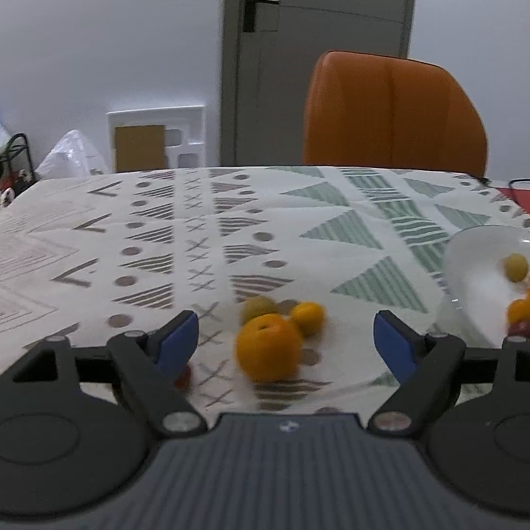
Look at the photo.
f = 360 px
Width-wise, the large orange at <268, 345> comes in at 41 mm.
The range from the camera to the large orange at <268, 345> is 203 mm.
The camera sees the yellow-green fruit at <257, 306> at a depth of 242 mm.
